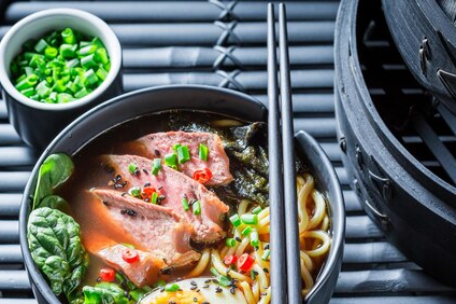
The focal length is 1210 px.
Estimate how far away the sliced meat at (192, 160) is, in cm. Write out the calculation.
Edge pixels: (138, 138), (231, 181)
Actual span: about 5.8 cm
Span in the image = sqrt((231 - 138)^2 + (181 - 138)^2) = 102 px
Distance from the camera = focal length * actual span / span in the image = 1210 * 5.8 / 102 = 68.8 cm
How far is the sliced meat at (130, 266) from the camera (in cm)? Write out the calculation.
Edge pixels: (105, 247), (156, 280)
Actual span: about 3.3 cm
Span in the image = sqrt((156 - 105)^2 + (280 - 247)^2) = 61 px
Distance from the camera = focal length * actual span / span in the image = 1210 * 3.3 / 61 = 65.5 cm
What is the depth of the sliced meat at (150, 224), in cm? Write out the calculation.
Edge pixels: (90, 190), (198, 259)
Actual span: about 7.0 cm
Span in the image = sqrt((198 - 90)^2 + (259 - 190)^2) = 128 px
Distance from the camera = focal length * actual span / span in the image = 1210 * 7.0 / 128 = 66.2 cm
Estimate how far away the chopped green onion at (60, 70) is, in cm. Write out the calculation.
Edge pixels: (9, 65), (111, 65)
Actual span: about 6.0 cm
Span in the image = 111 - 9 = 102 px
Distance from the camera = focal length * actual span / span in the image = 1210 * 6.0 / 102 = 71.2 cm
